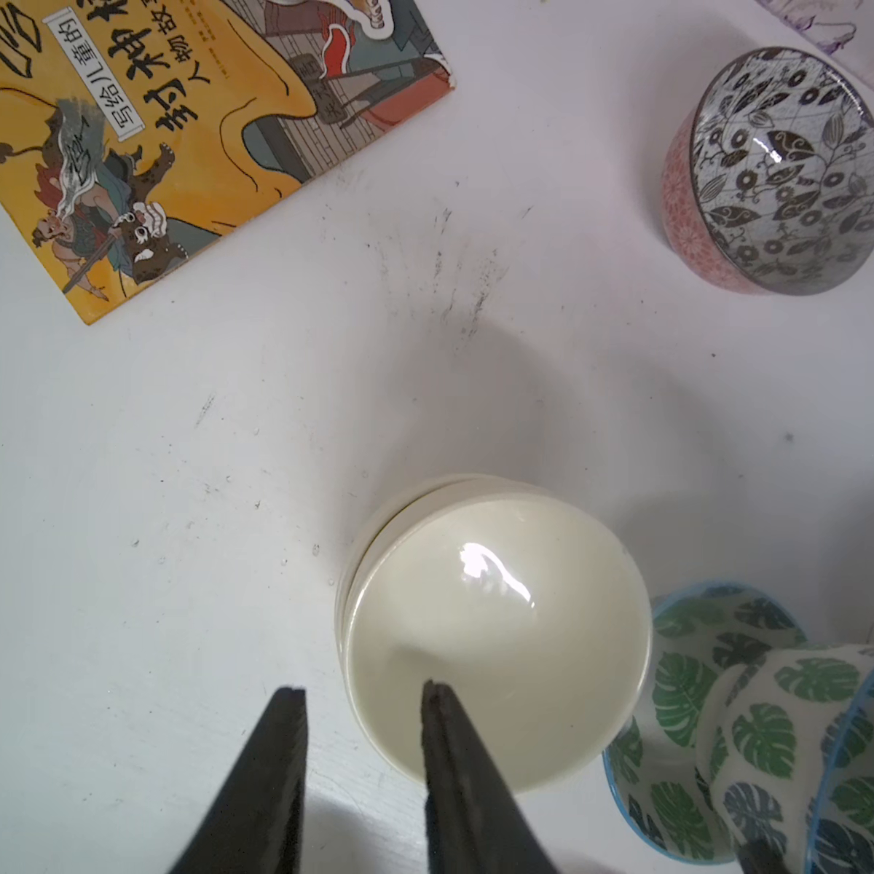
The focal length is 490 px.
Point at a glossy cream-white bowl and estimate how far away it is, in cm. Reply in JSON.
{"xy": [547, 642], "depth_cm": 20.8}
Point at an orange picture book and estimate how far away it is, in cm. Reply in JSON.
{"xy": [139, 119], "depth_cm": 23.5}
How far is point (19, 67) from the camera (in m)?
0.22
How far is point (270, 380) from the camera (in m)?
0.25
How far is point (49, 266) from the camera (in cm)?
23.0
